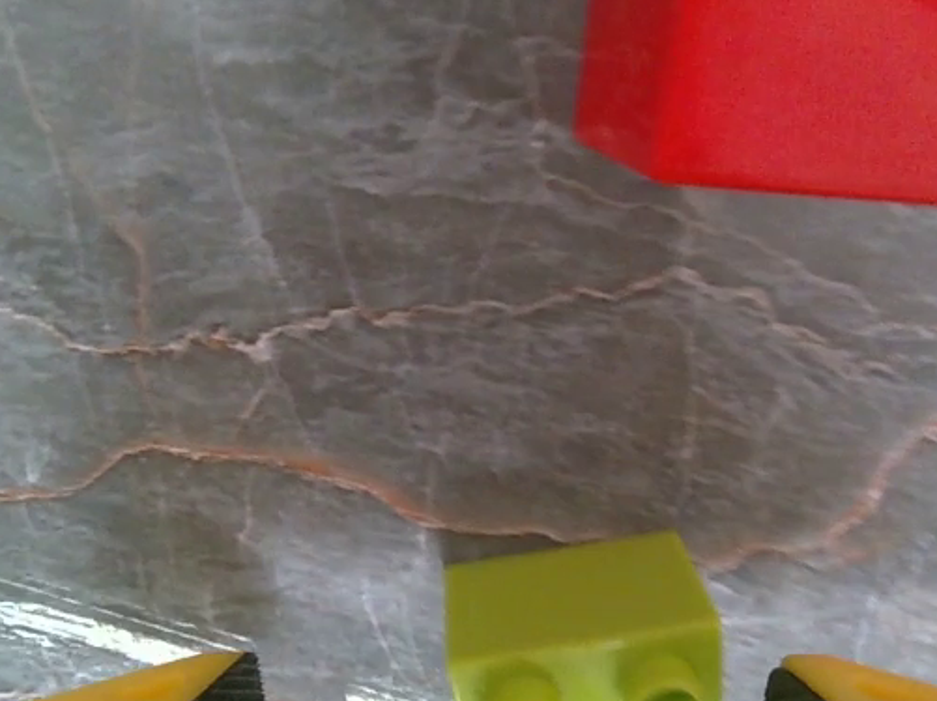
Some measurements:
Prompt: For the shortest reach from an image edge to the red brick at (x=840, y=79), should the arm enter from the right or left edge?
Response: right

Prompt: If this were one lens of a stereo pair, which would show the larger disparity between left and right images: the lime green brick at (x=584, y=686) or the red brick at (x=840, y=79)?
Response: the red brick

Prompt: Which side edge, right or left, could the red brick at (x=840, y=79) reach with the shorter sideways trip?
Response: right

